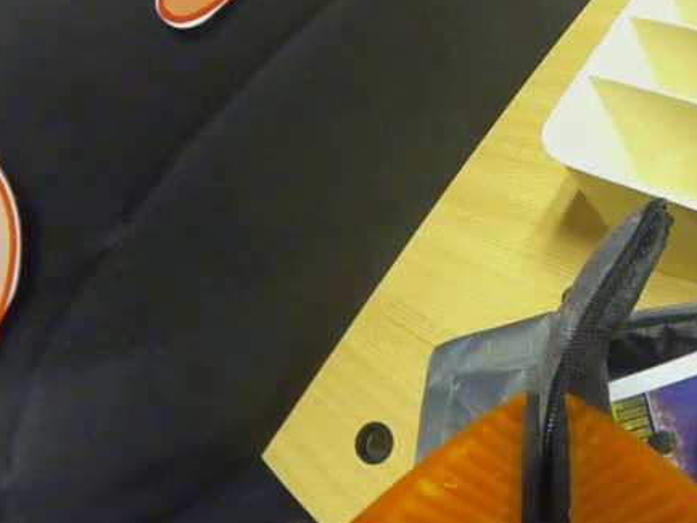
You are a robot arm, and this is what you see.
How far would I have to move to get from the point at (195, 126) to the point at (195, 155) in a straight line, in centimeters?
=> about 2.9 cm
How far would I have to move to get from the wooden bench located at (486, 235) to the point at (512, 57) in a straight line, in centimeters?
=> about 28.9 cm
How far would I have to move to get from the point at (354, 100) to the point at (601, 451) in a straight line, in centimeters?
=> about 48.0 cm
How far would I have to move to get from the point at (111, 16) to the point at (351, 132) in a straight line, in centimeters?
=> about 28.9 cm
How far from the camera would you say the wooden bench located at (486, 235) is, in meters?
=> about 0.590 m
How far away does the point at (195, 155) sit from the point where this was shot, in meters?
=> about 0.437 m
